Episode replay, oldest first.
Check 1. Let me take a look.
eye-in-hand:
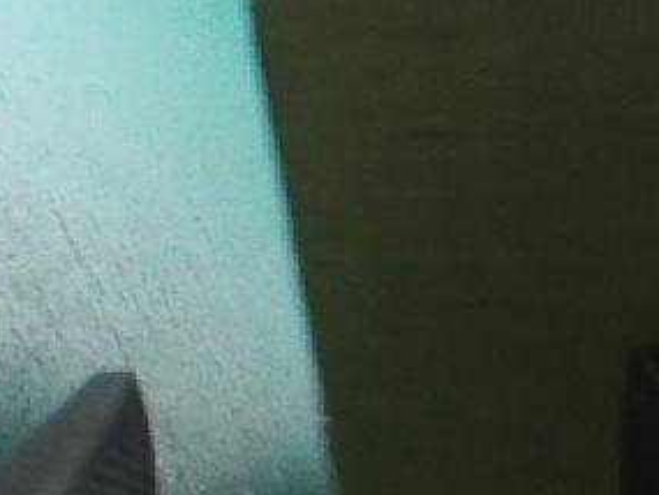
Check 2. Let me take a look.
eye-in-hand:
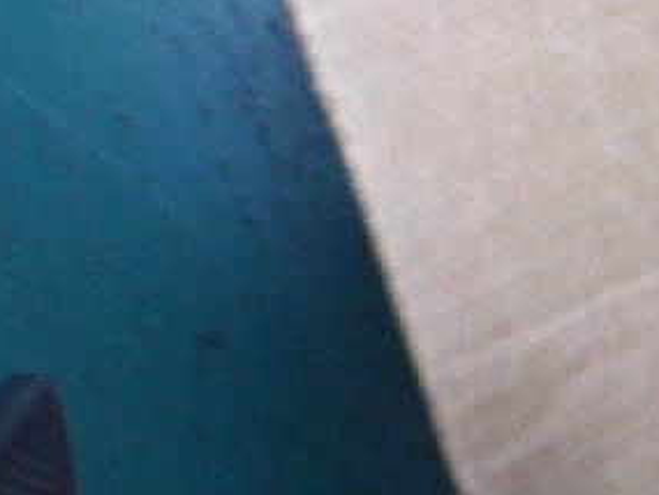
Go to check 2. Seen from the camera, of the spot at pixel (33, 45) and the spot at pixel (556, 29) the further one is the spot at pixel (33, 45).
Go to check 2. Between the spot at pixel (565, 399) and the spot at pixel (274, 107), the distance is twelve centimetres.
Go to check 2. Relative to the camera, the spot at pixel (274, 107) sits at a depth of twenty-five centimetres.
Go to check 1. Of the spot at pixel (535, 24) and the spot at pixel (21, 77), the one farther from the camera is the spot at pixel (21, 77).
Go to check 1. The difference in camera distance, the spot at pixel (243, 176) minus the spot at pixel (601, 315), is forty-five centimetres.
